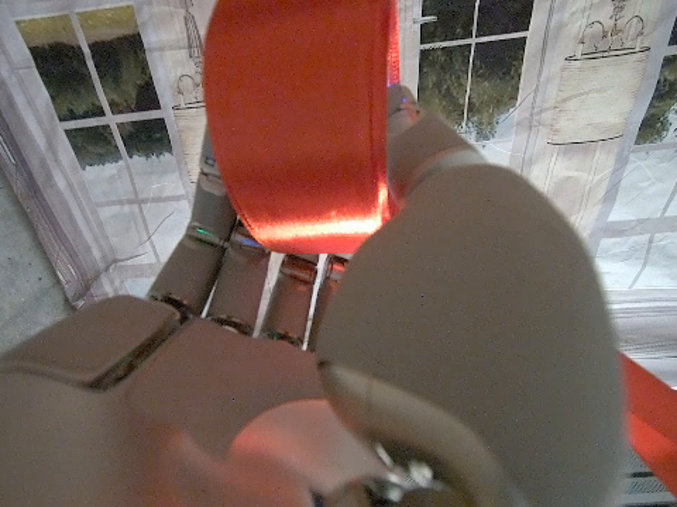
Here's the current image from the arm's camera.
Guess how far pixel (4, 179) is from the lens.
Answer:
504 mm
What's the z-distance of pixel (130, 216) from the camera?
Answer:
531 mm
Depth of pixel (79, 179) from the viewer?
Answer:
497 mm
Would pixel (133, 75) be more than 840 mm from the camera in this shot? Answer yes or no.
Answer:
No
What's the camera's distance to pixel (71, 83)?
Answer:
436 mm
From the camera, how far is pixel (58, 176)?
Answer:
490 mm
